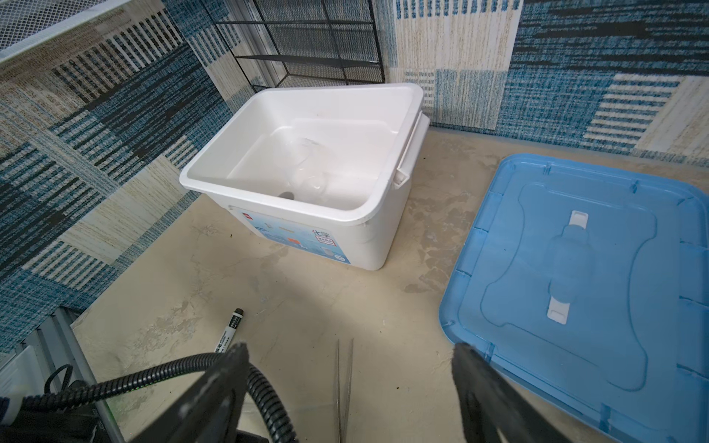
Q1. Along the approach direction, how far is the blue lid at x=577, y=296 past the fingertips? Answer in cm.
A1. 16.9cm

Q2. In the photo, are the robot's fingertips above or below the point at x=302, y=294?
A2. Below

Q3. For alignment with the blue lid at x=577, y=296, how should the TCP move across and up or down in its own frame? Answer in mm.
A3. Right 281mm; down 130mm

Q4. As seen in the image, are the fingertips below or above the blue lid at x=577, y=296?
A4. Below

